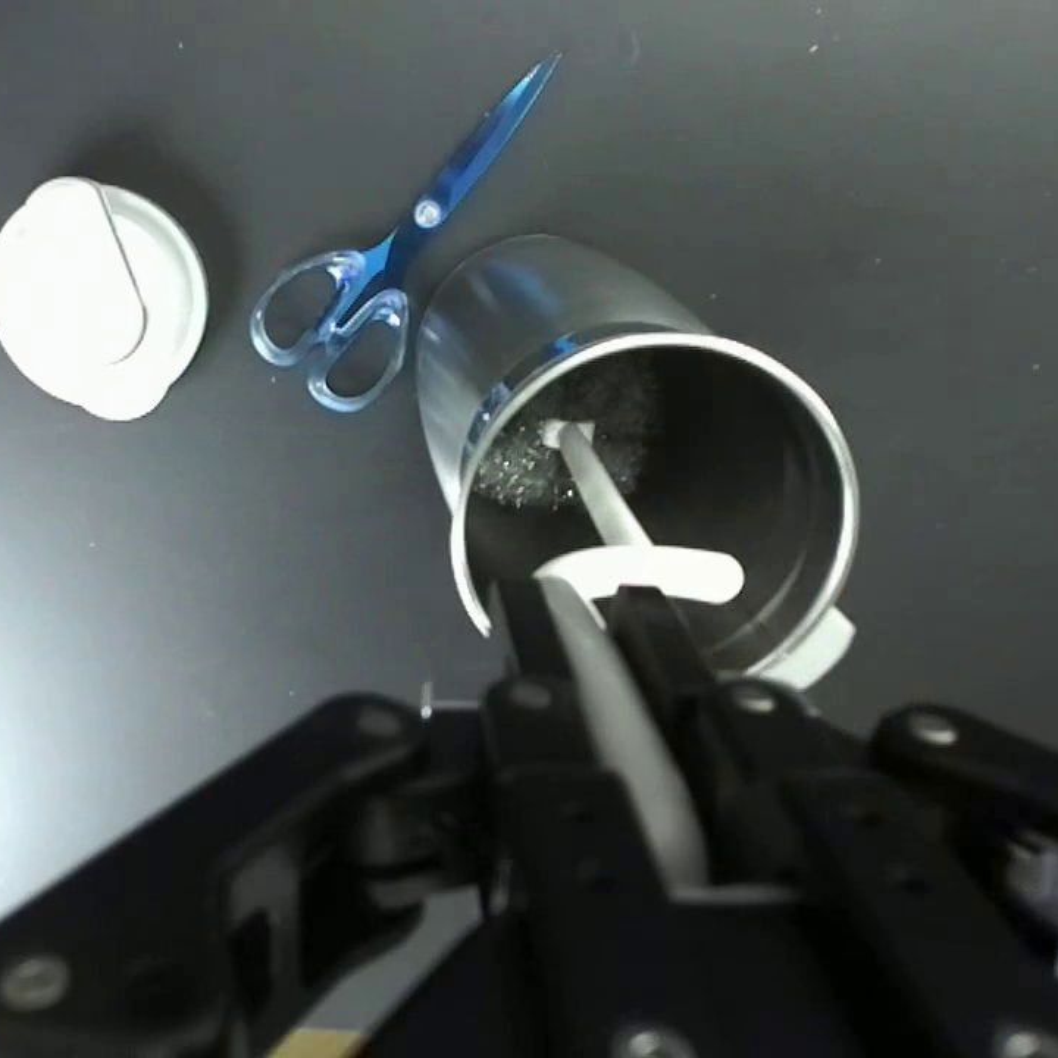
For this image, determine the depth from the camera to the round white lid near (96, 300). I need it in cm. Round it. 43 centimetres
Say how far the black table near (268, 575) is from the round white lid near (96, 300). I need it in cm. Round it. 14 centimetres
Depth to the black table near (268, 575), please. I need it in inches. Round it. 19 inches
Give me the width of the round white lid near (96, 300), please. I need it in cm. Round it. 9 centimetres
